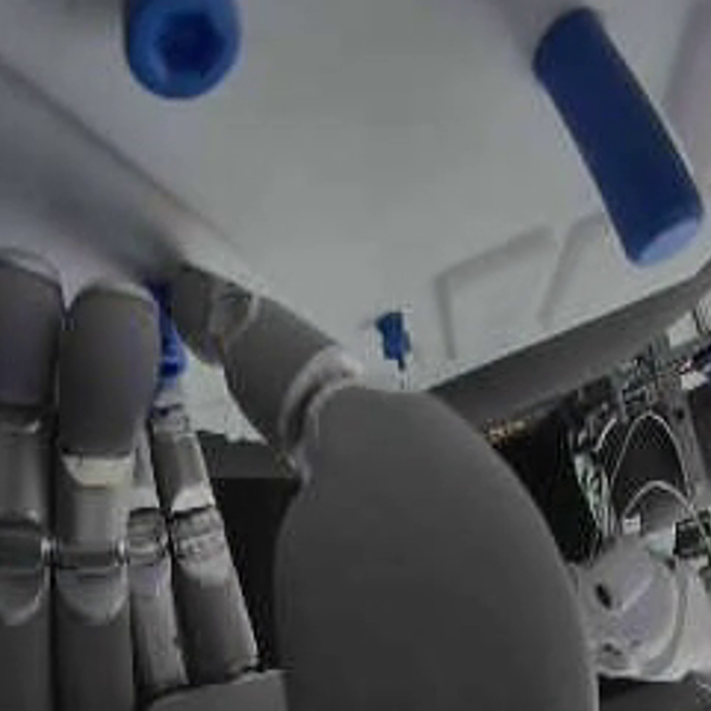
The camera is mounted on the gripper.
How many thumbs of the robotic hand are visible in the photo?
One thumb is visible.
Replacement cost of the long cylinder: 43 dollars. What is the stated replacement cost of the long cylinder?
43 dollars
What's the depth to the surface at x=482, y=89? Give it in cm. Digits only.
8.1
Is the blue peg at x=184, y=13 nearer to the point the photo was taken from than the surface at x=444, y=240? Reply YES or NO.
YES.
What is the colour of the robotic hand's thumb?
Dark grey
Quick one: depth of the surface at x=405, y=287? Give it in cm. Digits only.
16.6
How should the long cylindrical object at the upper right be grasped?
It should be gripped gently around the middle of its length so that it does not roll away.
